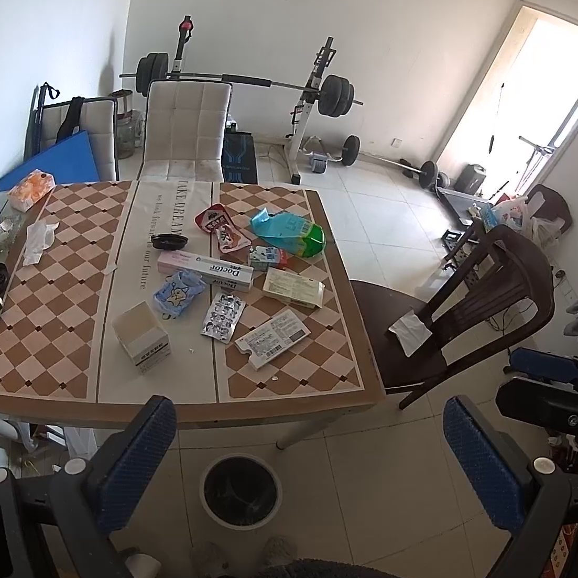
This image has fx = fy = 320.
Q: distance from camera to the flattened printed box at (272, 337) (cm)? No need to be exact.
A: The range from the camera to the flattened printed box at (272, 337) is 64 centimeters.
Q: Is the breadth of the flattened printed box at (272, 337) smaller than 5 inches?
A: yes
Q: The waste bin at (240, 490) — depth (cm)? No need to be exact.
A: The range from the camera to the waste bin at (240, 490) is 99 centimeters.
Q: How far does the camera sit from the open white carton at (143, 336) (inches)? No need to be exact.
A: The open white carton at (143, 336) is at a depth of 19 inches.
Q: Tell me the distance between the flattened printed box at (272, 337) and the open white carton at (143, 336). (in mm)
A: The 3D distance between the flattened printed box at (272, 337) and the open white carton at (143, 336) comes to 256 millimeters.
